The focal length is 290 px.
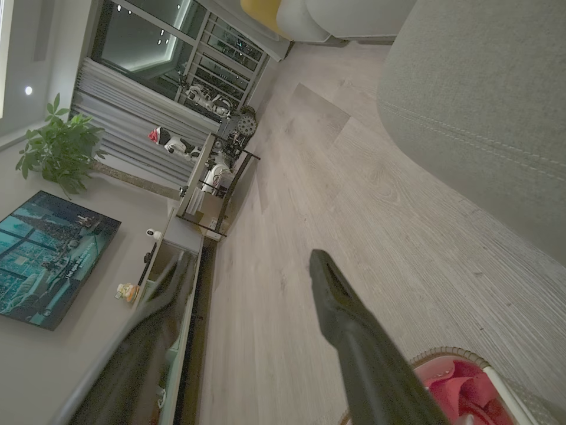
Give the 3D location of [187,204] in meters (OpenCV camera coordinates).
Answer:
(-0.791, -0.062, 2.382)

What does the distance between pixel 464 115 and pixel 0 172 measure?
137.53 inches

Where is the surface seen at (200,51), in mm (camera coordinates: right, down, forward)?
(-1028, -2004, 3569)

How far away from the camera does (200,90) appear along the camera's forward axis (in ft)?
10.375

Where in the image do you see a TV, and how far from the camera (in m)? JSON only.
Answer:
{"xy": [23, 257], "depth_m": 1.849}

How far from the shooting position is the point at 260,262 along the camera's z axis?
5.209ft

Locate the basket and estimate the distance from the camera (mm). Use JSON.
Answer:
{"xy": [447, 355], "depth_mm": 413}

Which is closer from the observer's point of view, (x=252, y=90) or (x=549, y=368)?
(x=549, y=368)

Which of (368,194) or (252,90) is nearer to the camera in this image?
(368,194)

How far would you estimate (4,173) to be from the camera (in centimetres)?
242.0

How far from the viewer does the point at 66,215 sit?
2.330m

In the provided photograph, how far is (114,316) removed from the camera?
6.364 feet

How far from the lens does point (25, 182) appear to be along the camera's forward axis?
2451 millimetres

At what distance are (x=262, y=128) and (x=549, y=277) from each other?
277.0 centimetres

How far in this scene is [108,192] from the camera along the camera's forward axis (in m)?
2.895

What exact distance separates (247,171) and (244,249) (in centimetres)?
108.9

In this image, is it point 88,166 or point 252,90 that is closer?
point 88,166

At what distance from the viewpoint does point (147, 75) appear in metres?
3.637

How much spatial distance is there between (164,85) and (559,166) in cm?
421.1
